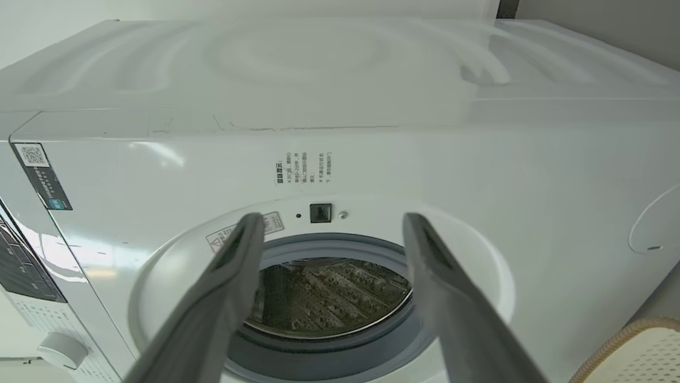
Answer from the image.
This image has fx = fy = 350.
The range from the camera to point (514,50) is 20.7 in.
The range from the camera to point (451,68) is 17.0 in.
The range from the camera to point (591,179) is 13.4 in.
